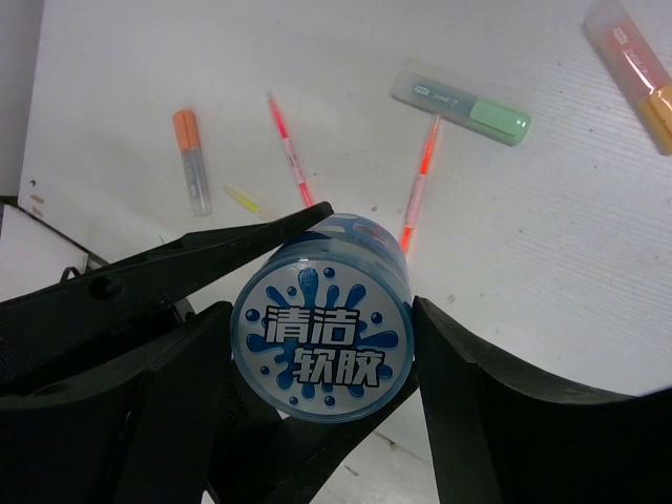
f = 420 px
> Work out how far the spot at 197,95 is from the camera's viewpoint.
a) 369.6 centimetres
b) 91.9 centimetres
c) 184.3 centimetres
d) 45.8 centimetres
d) 45.8 centimetres
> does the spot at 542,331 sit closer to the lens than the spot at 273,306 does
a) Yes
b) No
b) No
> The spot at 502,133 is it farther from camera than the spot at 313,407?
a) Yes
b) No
a) Yes
